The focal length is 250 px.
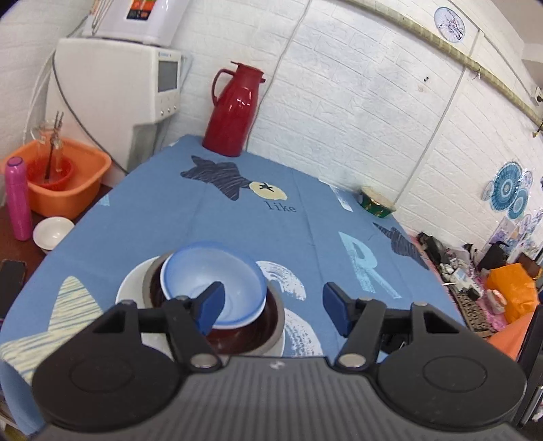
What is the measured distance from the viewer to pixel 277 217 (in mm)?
570

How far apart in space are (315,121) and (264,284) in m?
0.75

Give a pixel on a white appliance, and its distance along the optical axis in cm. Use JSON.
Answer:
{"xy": [112, 85], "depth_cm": 50.9}

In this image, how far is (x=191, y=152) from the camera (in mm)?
691

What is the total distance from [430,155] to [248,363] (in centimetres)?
113.2

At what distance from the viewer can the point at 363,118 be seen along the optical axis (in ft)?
2.77

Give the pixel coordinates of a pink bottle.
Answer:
(17, 197)

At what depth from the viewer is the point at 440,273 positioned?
0.92 m

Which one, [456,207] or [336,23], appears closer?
[336,23]

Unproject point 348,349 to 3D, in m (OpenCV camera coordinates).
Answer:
(0.020, 0.036, 0.065)

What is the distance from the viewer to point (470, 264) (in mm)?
1020

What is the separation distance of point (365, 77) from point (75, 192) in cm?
95.6

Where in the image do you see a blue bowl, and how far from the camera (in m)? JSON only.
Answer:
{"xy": [238, 271], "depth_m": 0.263}

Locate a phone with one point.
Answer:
[10, 285]

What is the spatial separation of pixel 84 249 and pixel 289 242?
1.227ft

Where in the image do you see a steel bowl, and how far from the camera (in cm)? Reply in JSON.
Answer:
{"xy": [276, 321], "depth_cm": 24.5}

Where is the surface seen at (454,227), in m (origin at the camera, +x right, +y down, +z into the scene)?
(0.937, 0.013, 1.131)

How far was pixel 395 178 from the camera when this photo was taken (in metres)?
0.98

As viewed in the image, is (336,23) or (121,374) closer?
(121,374)

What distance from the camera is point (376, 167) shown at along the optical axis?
0.95 metres

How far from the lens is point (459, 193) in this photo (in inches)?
40.23

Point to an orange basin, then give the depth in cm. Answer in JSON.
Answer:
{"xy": [64, 183], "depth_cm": 51.7}

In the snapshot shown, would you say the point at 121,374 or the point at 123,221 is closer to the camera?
the point at 121,374
